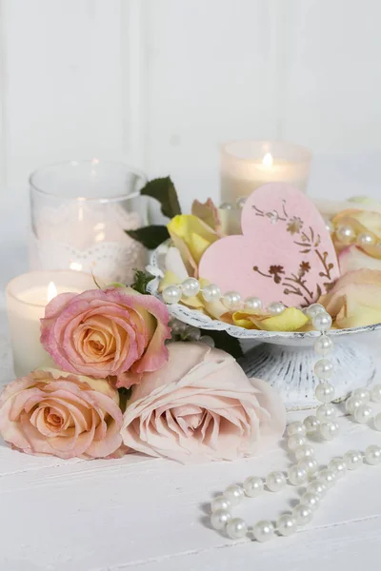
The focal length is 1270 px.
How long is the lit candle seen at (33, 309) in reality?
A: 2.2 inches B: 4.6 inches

A

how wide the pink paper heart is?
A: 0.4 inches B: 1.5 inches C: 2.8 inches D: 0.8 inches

C

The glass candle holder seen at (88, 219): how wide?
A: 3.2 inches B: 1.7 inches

A

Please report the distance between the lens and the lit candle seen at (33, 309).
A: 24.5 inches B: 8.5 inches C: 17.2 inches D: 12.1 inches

A

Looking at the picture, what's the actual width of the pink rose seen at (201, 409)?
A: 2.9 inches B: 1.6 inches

A

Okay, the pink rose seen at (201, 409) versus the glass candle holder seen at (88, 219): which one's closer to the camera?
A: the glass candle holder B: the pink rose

B

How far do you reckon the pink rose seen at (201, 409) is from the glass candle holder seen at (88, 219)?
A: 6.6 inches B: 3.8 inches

A

